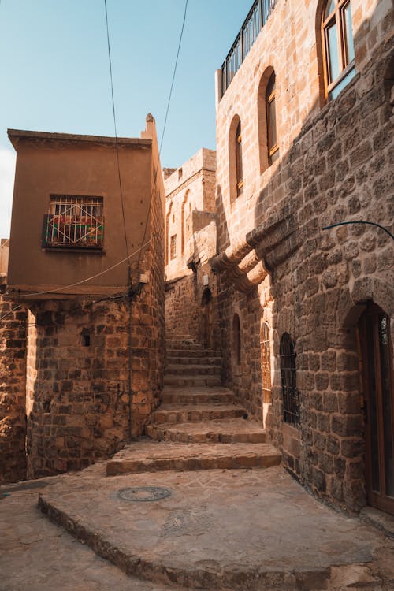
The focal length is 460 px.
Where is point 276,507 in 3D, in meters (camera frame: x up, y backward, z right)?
(-2.23, -4.80, 0.84)

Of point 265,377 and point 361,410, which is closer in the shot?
point 361,410

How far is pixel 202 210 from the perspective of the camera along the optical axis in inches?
842

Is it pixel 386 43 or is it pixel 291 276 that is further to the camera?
pixel 291 276

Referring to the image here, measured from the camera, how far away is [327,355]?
4.95 metres

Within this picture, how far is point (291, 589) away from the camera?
3283 millimetres

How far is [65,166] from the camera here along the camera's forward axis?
8.63 m

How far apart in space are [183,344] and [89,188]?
5628mm

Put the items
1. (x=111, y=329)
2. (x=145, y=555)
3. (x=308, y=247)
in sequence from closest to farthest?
(x=145, y=555) → (x=308, y=247) → (x=111, y=329)

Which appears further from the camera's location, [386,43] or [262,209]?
[262,209]

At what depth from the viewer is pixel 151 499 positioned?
5.15 metres

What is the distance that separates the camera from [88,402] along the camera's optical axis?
26.7 ft

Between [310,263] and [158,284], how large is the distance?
18.9 ft

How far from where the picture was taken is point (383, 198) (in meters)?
3.97

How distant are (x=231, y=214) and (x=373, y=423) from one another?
18.1 ft

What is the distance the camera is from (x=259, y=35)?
25.1ft

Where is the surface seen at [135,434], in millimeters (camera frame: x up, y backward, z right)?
(-2478, -8109, -1088)

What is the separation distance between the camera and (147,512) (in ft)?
15.5

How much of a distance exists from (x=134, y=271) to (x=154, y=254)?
1172mm

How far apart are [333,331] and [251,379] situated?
377 cm

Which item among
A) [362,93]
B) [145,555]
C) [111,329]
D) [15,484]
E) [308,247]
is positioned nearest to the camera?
[145,555]

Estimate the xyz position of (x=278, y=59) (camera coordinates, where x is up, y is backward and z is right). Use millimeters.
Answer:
(3545, -6836, 1225)

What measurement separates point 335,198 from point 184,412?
516 centimetres
